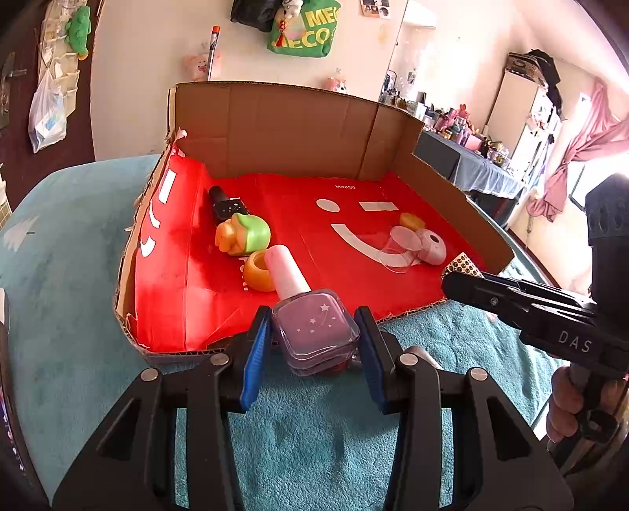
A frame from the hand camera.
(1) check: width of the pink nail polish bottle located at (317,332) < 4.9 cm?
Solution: yes
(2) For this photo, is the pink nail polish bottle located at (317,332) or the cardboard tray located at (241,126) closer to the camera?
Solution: the pink nail polish bottle
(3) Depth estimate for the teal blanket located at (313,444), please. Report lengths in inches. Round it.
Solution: ~4 in
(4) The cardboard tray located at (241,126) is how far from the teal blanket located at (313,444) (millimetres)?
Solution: ~333 mm
